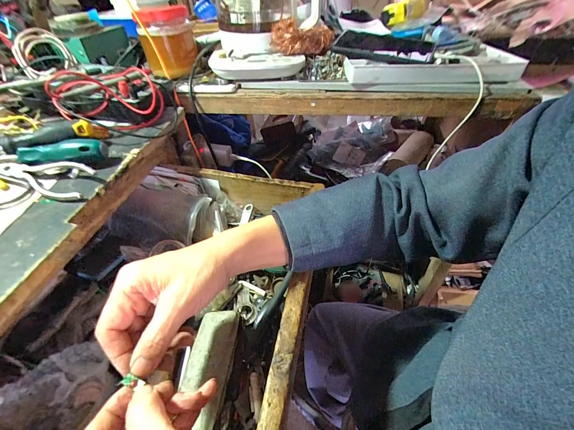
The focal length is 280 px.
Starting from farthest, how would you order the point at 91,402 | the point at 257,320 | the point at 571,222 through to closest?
the point at 257,320 → the point at 91,402 → the point at 571,222

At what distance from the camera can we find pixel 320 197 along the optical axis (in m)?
0.34

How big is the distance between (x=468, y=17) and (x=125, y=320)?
109.62 inches

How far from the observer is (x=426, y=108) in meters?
0.45

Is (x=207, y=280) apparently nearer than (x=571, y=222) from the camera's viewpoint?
No

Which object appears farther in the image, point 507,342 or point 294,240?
point 294,240

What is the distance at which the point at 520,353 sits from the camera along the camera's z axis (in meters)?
0.18

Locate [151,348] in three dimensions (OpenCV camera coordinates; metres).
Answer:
(-0.107, 0.106, 0.224)

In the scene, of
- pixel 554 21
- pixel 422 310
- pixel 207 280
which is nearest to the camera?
pixel 207 280

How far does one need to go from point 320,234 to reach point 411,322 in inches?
11.24

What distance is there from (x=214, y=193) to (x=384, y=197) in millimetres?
285

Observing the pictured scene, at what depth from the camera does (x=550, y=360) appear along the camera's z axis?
16.8cm

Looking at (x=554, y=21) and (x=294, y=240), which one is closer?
(x=294, y=240)

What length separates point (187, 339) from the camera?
10.21 inches

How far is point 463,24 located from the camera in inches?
78.46

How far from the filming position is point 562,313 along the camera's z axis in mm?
163

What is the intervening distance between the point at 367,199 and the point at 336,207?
0.04m

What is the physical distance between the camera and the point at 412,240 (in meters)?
0.33

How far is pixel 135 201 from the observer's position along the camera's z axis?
452mm

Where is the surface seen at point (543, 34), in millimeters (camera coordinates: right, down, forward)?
(1445, -1018, 1597)

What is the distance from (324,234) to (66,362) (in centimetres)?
29.3

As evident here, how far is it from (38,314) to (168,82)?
383 millimetres

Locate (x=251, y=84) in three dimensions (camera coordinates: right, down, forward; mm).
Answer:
(-61, -224, 485)
